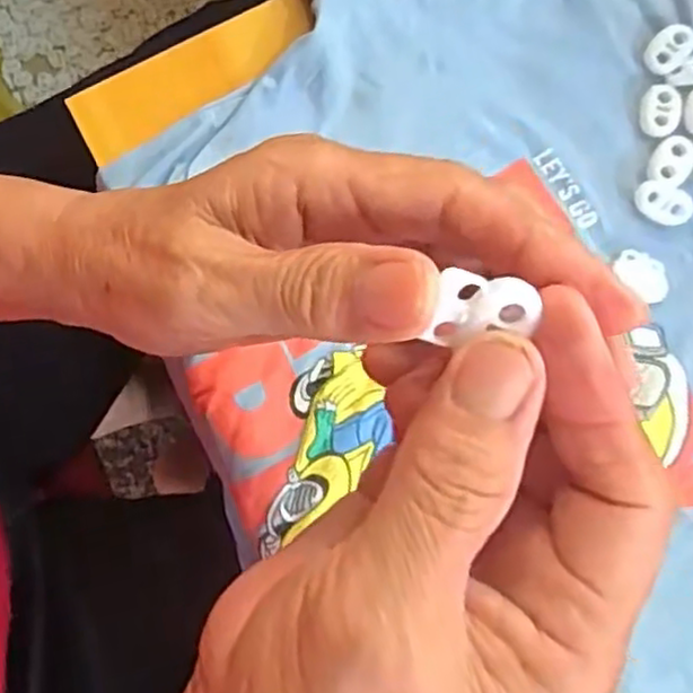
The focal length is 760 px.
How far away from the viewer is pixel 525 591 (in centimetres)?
18.2

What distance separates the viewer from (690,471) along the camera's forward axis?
1.088 feet

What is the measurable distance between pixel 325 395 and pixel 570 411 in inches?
5.72

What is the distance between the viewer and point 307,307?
17.7cm

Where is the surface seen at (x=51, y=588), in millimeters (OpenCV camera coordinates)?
(-155, 120, 396)

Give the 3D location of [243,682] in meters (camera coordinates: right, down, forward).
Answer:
(-0.025, 0.070, 0.178)

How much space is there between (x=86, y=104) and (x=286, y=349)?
134mm

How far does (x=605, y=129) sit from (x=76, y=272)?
236mm

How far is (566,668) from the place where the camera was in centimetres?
17.5

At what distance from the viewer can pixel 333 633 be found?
16.4 centimetres

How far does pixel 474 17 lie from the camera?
1.065 ft

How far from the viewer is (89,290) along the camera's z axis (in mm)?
208

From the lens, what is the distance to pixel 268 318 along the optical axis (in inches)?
7.21

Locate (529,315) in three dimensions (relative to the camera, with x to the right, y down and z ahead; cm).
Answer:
(3.6, -0.9, 17.1)

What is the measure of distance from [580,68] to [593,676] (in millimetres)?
248

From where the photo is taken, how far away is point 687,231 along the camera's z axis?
33.6 cm

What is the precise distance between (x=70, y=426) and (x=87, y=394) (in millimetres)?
22
